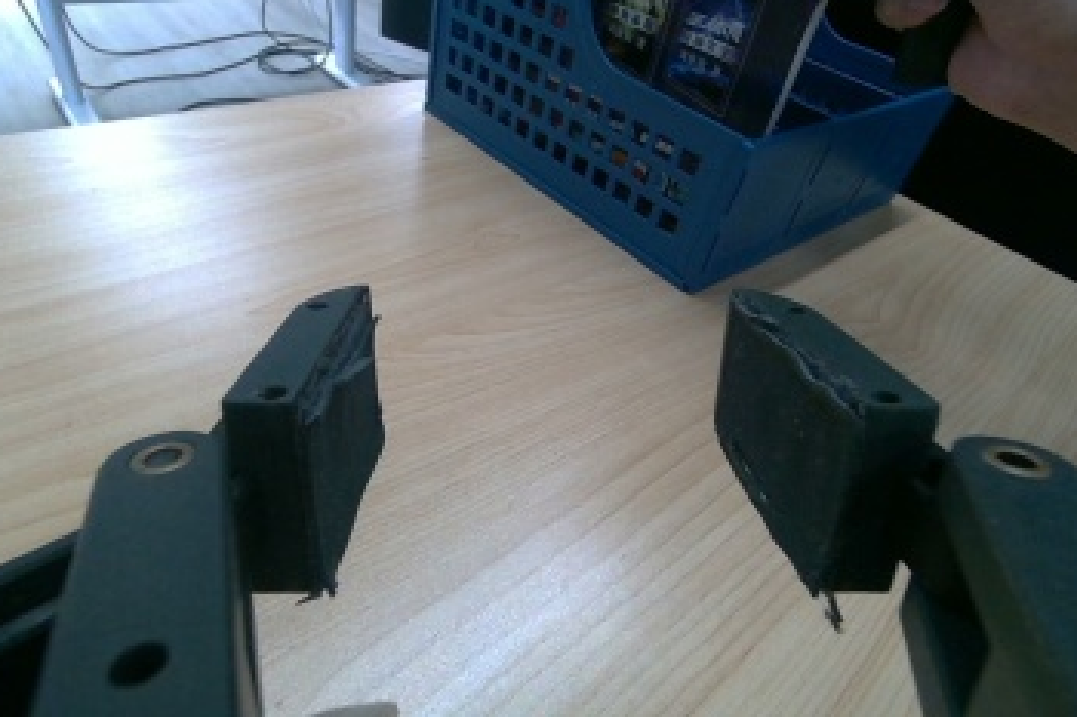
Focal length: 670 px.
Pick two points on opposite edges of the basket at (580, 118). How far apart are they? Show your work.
Actual span ~ 33.9 cm
Edges: (429, 98), (899, 183)
Apparent span = sqrt((899 - 429)**2 + (183 - 98)**2) = 478 px
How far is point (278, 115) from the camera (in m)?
0.446
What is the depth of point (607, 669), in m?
0.206
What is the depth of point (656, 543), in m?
0.243
